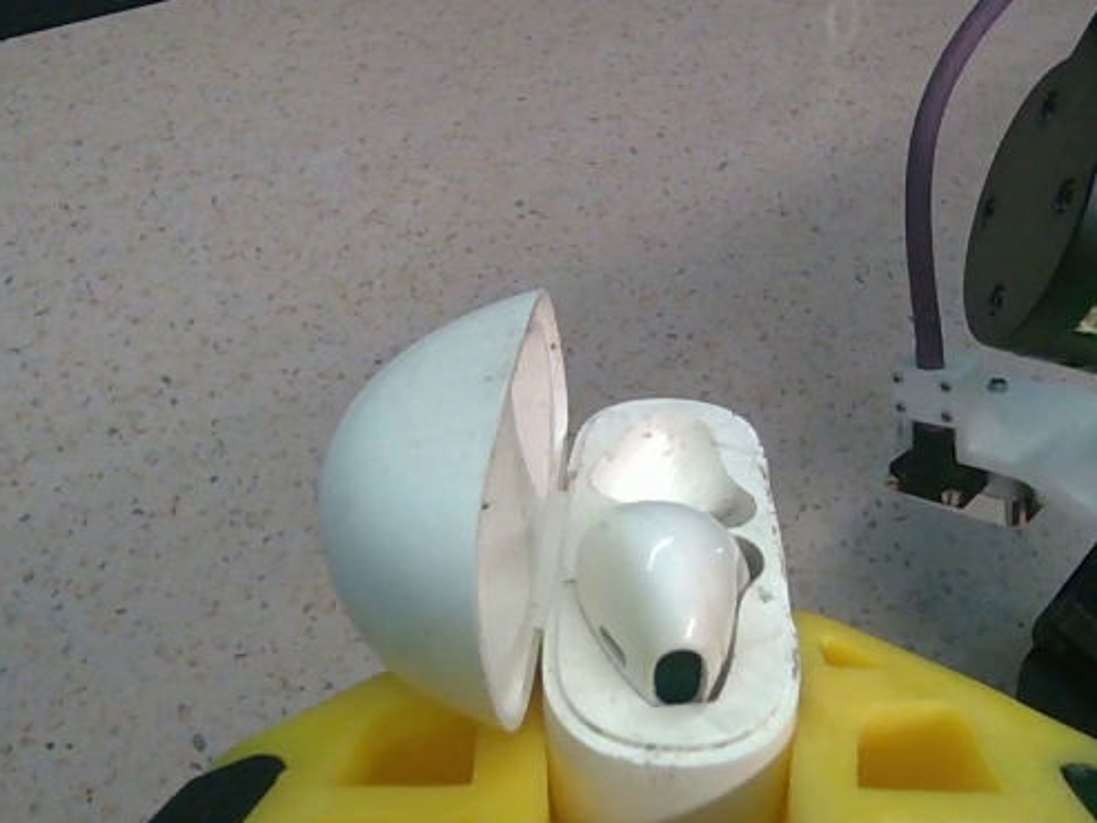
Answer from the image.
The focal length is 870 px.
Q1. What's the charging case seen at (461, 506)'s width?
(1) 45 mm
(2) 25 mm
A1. (1) 45 mm

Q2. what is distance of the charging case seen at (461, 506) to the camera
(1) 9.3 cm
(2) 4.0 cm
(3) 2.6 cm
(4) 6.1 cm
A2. (4) 6.1 cm

